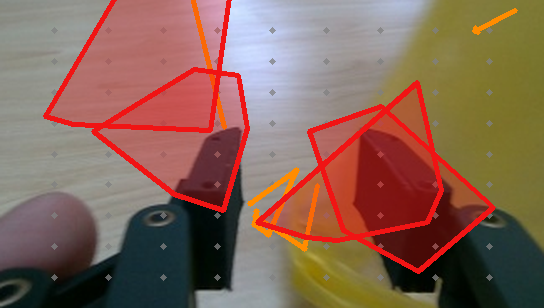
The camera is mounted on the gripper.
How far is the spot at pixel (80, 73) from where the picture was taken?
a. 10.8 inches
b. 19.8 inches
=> a
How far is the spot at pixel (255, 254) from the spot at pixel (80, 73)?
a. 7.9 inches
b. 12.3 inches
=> a
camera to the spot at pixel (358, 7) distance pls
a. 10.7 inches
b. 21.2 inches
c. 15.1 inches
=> c
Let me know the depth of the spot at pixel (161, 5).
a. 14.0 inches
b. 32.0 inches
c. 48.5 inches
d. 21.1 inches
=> a
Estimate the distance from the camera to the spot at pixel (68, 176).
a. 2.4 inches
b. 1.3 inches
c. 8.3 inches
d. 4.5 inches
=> c
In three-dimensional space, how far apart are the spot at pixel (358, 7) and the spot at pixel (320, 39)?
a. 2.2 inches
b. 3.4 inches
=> b
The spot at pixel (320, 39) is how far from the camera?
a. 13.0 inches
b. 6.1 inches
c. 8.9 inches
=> a
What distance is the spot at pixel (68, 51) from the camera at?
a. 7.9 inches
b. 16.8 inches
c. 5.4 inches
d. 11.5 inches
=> d
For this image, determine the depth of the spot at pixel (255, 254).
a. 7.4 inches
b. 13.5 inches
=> a
